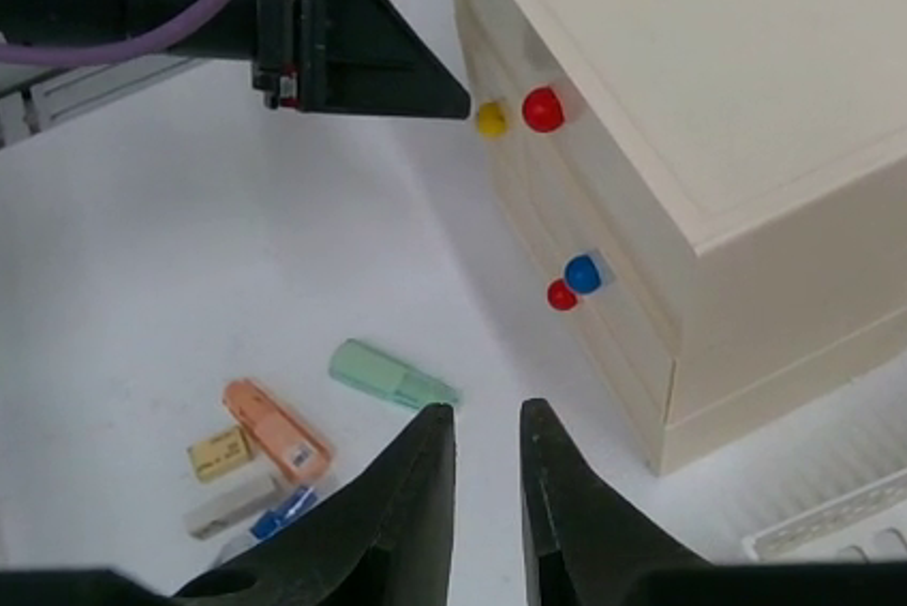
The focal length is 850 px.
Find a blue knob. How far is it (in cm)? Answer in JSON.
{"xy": [582, 273], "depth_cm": 40.6}
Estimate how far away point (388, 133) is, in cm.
62.1
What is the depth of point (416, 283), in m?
0.557
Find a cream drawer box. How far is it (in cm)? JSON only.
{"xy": [773, 91], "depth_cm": 30.0}
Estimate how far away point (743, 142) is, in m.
0.290
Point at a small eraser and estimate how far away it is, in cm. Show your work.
Pixel: (225, 452)
Edge pixels: (193, 467), (250, 441)
Span in the image = √((250 − 193)² + (467 − 441)²) = 63 px
True span ≈ 3.6 cm
Distance = focal length × true span / span in the image = 850 × 3.6 / 63 = 48.6 cm
